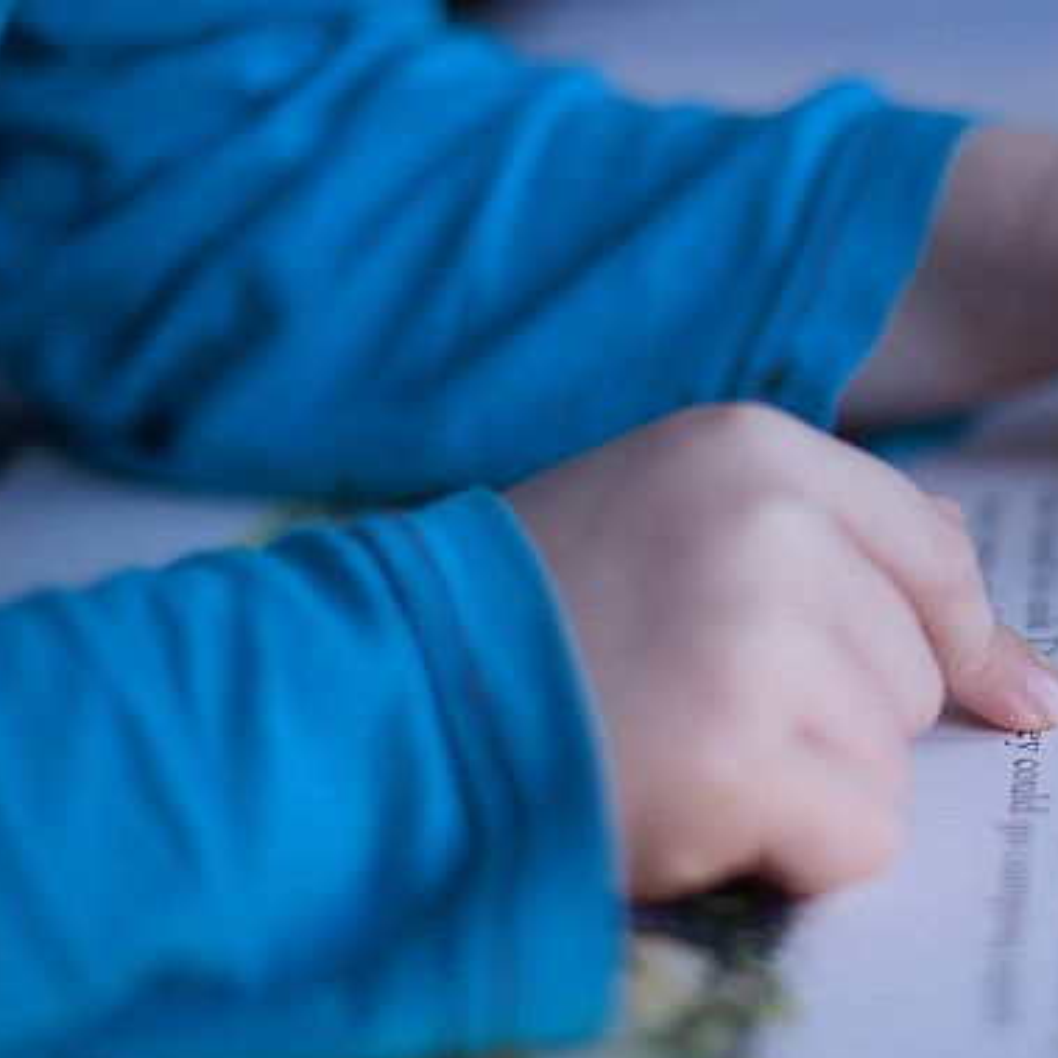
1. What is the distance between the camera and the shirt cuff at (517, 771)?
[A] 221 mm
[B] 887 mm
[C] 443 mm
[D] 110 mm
[C]
